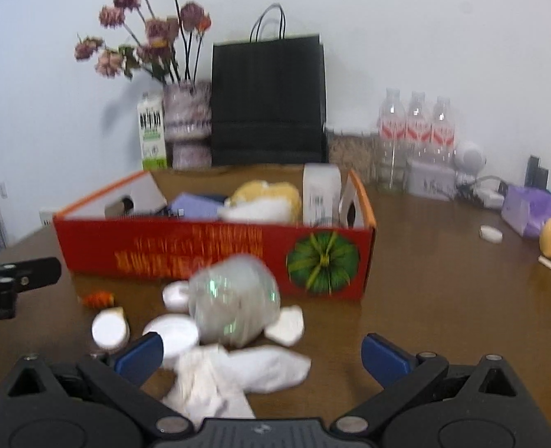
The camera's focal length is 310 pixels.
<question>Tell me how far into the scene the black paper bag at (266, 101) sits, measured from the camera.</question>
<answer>The black paper bag at (266, 101) sits about 64.6 cm away.</answer>
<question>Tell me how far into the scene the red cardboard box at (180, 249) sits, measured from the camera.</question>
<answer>The red cardboard box at (180, 249) sits about 26.3 cm away.</answer>
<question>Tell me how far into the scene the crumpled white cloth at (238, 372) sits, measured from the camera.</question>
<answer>The crumpled white cloth at (238, 372) sits about 16.3 cm away.</answer>
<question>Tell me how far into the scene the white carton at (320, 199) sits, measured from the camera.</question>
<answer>The white carton at (320, 199) sits about 34.7 cm away.</answer>
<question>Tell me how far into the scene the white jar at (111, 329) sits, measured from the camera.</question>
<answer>The white jar at (111, 329) sits about 20.0 cm away.</answer>
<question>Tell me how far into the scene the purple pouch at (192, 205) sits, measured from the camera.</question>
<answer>The purple pouch at (192, 205) sits about 39.6 cm away.</answer>
